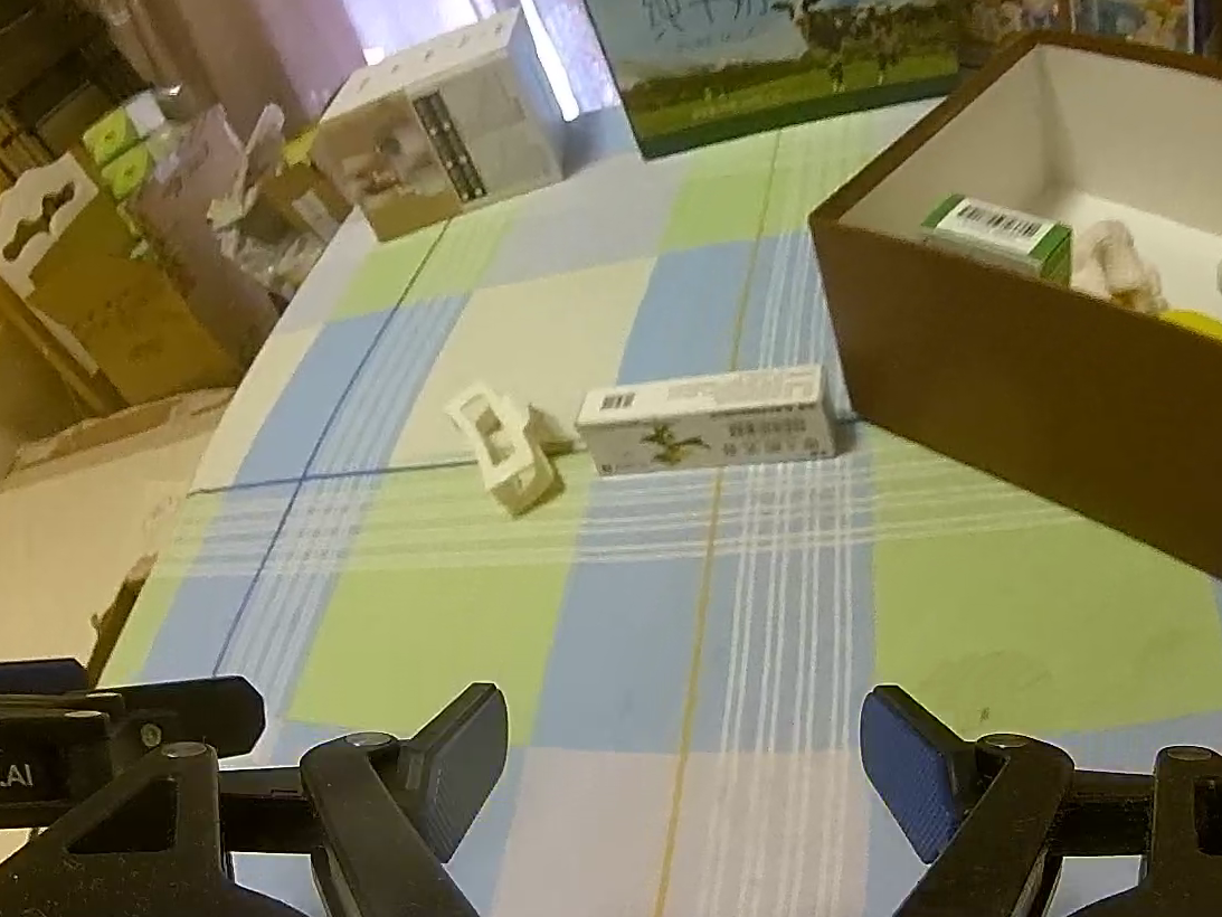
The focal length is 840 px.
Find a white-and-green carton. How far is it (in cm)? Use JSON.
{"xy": [708, 424], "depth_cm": 40.3}
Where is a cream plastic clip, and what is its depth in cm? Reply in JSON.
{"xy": [508, 444], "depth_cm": 45.2}
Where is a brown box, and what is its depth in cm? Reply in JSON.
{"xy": [1189, 444], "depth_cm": 26.5}
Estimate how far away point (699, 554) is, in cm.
39.1
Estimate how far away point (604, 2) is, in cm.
54.6
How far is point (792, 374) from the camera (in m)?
0.395
